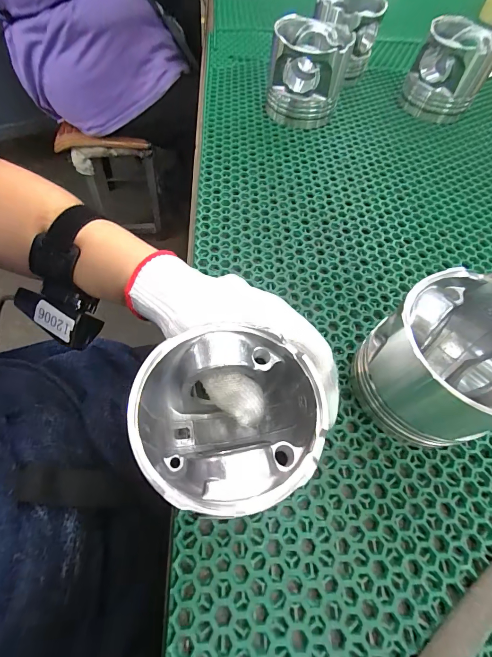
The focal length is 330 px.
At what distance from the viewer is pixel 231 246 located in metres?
0.321

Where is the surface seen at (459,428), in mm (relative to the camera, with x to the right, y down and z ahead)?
(126, 58, 202)

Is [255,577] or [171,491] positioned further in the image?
[255,577]

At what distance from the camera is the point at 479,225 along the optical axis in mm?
358

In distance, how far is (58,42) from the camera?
0.641 m

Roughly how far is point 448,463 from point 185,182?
3.704ft

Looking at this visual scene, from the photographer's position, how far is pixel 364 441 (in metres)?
0.243

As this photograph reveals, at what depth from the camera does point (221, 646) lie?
0.621ft

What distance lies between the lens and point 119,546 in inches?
15.29

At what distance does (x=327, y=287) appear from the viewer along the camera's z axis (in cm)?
30.6

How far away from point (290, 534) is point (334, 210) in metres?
0.301

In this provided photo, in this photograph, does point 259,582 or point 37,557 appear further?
point 37,557

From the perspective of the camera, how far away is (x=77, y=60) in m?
0.674

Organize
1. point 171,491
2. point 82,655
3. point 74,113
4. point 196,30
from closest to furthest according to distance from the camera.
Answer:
point 171,491
point 82,655
point 74,113
point 196,30

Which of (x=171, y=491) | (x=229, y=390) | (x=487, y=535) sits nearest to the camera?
(x=171, y=491)

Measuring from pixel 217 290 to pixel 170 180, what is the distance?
1.064 metres

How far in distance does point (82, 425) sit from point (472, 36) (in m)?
0.673

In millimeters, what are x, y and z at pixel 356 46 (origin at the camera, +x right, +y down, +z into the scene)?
(151, -390, 436)

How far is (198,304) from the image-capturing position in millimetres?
223

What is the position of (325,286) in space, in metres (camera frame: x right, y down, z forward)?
(0.074, -0.040, 0.306)

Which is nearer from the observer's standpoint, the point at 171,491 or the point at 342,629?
the point at 171,491

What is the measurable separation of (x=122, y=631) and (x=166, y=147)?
106.9cm

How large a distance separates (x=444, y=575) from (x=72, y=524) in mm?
286
